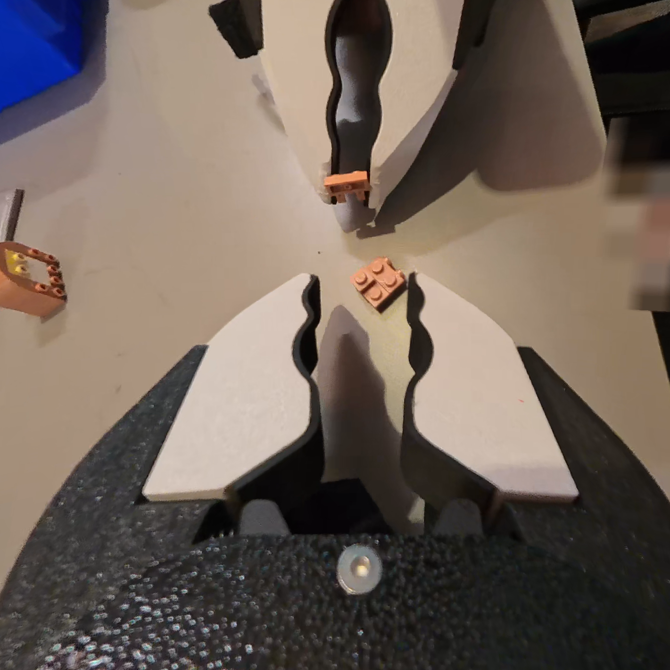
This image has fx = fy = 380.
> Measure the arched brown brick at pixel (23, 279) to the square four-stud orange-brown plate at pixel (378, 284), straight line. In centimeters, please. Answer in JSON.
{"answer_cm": 17.8}
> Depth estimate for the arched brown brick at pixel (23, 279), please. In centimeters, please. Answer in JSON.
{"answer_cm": 20.1}
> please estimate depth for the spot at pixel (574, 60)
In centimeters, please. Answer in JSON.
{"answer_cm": 14.9}
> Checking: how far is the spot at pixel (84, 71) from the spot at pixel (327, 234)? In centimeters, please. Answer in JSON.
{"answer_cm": 23.2}
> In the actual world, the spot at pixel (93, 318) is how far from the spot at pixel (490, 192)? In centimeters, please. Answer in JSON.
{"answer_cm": 20.3}
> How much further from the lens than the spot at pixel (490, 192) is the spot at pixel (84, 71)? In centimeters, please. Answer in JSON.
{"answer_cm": 11.2}
